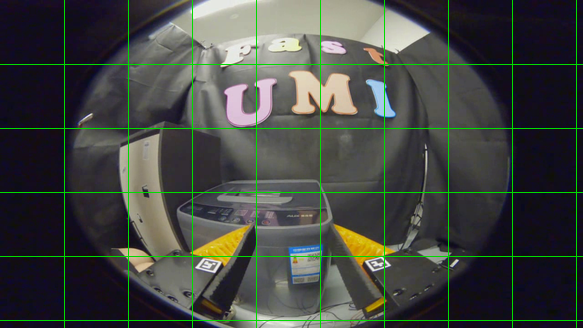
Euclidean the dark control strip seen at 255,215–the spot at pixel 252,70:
85.3 cm
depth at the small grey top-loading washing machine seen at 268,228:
22.6 cm
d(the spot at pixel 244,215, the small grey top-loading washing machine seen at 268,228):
7.7 cm
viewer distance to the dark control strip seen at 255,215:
27.7 cm
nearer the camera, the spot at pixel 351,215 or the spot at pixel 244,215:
the spot at pixel 244,215
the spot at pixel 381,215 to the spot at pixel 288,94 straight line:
87.7 cm
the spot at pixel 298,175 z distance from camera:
67.6 cm
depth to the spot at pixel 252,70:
64.5 cm
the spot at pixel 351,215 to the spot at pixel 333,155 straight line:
35.9 cm
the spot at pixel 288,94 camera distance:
64.8 cm
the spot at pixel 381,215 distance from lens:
68.8 cm
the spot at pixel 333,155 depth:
66.7 cm
